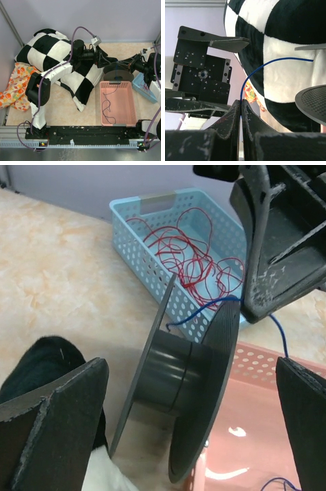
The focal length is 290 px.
Please report the distance between the fingertips and the spool @ (x=190, y=375). In m, please. -> Around 0.132 m, I'd say.
